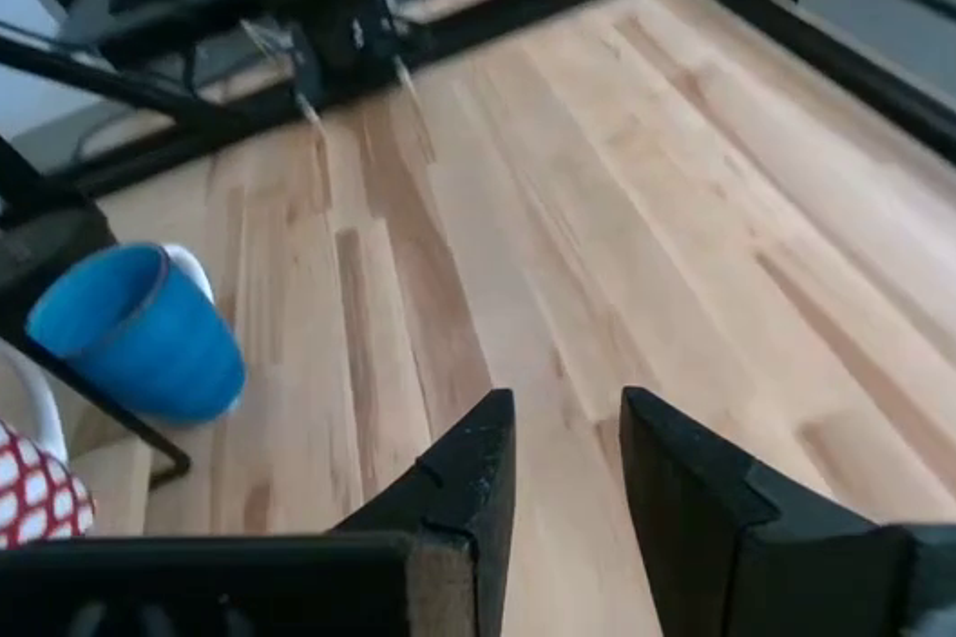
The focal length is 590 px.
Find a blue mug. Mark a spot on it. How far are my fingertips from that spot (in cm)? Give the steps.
Where the fingertips would meet: at (573, 413), depth ≈ 10.9 cm
Blue mug: at (134, 330), depth ≈ 31.7 cm
Ahead = object depth - fingertip depth = 31.7 - 10.9 = 20.8 cm
Right of the fingertips ≈ -21.7 cm
Down from the fingertips ≈ -0.9 cm
Distance = sqrt(ahead^2 + right^2 + down^2) = sqrt(20.8^2 + (-21.7)^2 + (-0.9)^2) = 30.1 cm
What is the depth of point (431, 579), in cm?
4.2
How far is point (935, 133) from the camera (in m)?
0.379
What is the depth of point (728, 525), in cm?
6.3
